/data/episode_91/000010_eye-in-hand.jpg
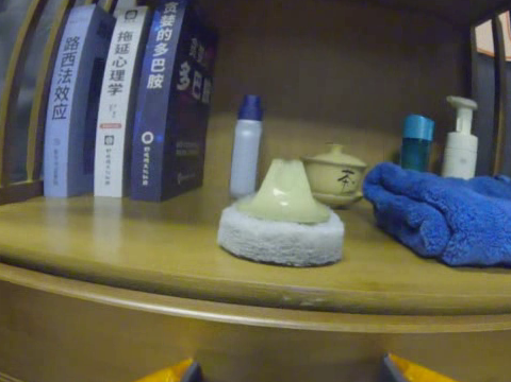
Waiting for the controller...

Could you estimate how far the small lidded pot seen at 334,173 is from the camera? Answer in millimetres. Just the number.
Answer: 381
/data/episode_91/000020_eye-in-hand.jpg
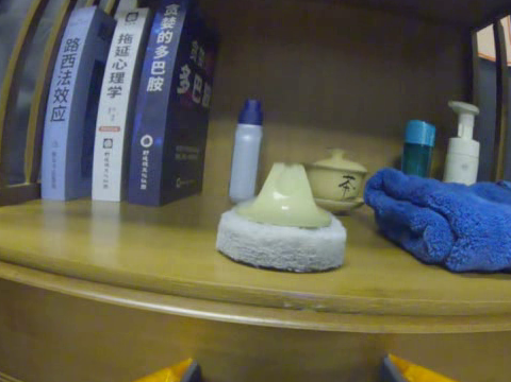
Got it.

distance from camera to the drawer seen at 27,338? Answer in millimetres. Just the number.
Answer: 136
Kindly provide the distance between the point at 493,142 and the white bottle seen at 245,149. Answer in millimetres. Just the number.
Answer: 337
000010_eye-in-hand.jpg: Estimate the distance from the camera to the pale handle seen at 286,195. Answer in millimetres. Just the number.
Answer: 199
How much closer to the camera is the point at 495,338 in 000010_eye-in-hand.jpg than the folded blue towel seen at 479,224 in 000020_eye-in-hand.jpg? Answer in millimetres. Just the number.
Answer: 54
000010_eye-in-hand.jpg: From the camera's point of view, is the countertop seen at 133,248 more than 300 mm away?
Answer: No.
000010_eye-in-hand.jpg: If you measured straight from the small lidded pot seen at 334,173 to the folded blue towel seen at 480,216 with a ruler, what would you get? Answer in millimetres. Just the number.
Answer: 208
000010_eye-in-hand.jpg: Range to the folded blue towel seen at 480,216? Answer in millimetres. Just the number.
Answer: 183
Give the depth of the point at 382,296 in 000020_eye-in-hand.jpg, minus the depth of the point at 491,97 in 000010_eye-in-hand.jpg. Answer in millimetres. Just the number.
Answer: -269
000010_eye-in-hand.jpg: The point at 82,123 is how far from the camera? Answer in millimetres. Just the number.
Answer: 337
